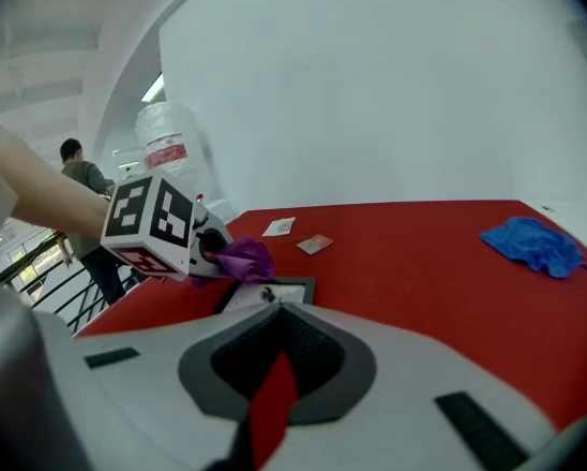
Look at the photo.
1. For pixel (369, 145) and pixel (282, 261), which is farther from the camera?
Pixel (369, 145).
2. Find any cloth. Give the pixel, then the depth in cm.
(244, 261), 22.6 cm
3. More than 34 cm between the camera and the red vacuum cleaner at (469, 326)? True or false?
Can't see any red vacuum cleaner.
